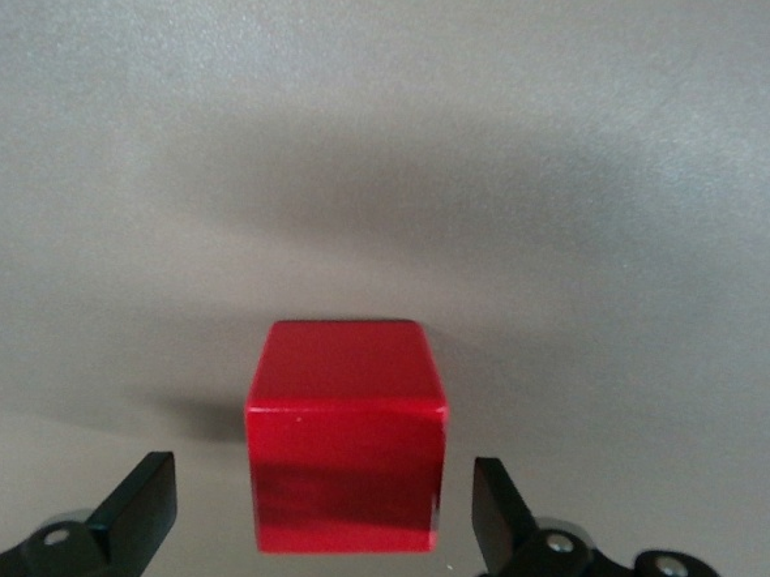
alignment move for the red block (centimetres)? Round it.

1 cm to the right; 4 cm up

